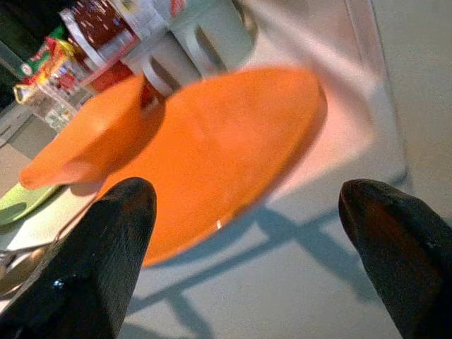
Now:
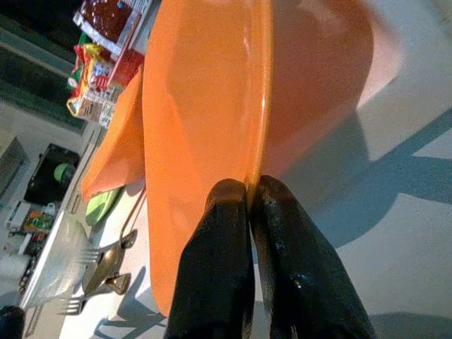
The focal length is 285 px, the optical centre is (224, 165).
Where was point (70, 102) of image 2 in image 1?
[19, 87]
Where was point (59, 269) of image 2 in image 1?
out of view
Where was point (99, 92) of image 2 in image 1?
[58, 89]
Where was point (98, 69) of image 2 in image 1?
[67, 68]
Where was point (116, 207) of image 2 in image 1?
[48, 208]
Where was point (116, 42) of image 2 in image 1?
[96, 50]
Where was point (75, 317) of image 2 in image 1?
out of view
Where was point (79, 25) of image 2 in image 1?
[66, 22]
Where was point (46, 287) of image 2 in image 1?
out of view
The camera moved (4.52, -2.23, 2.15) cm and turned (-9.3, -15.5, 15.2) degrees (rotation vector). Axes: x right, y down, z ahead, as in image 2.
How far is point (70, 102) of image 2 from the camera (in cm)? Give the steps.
Same point in image 1: (19, 87)
Lens distortion: small
With the camera's turn undone = (19, 87) rotated by (9.3, 15.5, -15.2) degrees = (96, 93)
Shift in x = 96 − 70 = 26 px
Pixels from centre = 96 − 224 = -128 px
Depth = (focal length × move right − pixels from centre × move ahead) / shift = (285 × 4.52 − (-128) × 2.15) / 26 = (1288.2 − (-275.2)) / 26 = 1563.4 / 26 = 60.1 cm
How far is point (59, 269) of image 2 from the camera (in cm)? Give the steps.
Same point in image 1: out of view, so can't triangulate
Estimated depth ≈ 42.0 cm
